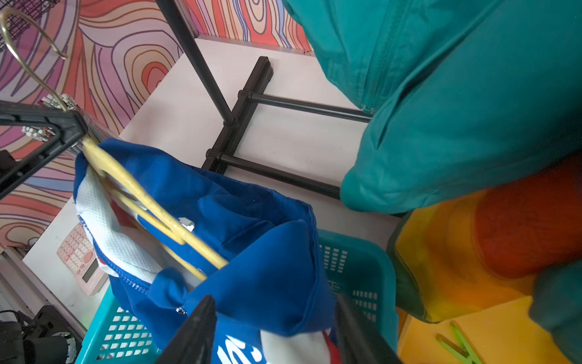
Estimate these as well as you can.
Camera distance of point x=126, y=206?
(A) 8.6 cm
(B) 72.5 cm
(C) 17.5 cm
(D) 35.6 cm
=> (C)
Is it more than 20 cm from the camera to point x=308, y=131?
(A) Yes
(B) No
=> (A)
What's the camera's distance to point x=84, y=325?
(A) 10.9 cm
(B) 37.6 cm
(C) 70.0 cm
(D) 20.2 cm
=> (B)
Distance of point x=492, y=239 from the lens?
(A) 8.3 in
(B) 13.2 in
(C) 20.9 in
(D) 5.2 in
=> (D)
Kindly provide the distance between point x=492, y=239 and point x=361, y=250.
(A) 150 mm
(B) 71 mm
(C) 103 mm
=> (A)
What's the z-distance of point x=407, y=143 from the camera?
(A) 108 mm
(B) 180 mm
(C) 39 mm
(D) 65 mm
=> (A)
